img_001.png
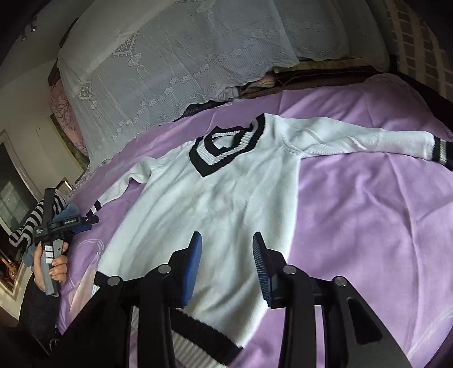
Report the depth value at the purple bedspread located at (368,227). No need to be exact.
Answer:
14 centimeters
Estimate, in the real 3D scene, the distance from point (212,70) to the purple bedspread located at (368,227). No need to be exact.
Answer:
77 centimeters
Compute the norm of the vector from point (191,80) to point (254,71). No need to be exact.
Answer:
30 centimeters
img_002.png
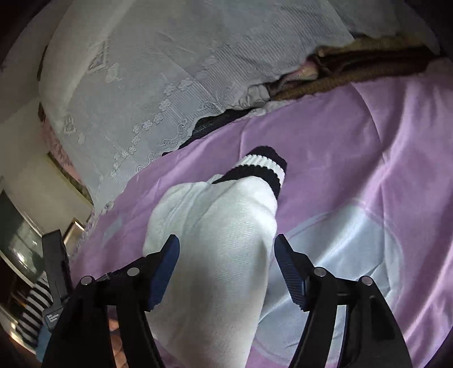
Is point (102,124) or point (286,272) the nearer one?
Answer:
point (286,272)
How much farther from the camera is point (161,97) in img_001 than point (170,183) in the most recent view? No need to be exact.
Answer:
32 centimeters
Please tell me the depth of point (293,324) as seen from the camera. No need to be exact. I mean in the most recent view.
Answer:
10 centimeters
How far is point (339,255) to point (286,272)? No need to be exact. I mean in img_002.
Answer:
6 centimeters
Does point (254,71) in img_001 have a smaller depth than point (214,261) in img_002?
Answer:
nope
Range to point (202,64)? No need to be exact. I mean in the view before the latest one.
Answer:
61 centimeters
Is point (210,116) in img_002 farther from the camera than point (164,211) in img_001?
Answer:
yep
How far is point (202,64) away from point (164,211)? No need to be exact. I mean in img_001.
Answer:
67 centimeters
